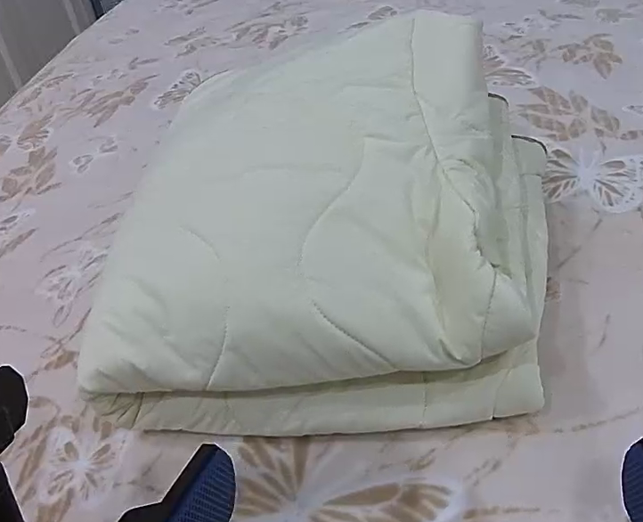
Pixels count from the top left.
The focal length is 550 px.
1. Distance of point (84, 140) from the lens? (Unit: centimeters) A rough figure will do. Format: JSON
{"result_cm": 64}
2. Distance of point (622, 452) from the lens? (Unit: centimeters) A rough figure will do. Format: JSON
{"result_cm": 25}
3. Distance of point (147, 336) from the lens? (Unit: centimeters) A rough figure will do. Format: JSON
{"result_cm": 27}
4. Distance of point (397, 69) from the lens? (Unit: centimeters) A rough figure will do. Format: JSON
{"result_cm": 32}
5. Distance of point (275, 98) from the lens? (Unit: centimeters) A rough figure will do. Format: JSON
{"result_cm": 34}
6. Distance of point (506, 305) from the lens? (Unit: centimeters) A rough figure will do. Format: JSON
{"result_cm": 23}
